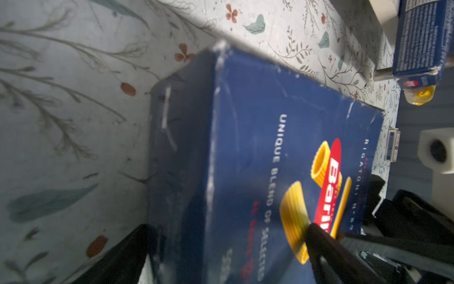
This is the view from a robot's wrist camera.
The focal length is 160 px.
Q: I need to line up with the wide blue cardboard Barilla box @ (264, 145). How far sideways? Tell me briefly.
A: 1.5 centimeters to the right or so.
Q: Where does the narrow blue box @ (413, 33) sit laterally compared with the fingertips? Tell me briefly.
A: 19.2 centimeters to the right, roughly.
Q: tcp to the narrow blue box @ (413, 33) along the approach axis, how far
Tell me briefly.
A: 13.0 centimeters forward.
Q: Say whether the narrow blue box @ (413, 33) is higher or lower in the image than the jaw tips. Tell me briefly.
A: The narrow blue box @ (413, 33) is higher in the image.
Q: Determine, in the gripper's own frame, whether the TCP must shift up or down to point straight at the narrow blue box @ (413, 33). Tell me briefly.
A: The gripper should go up.
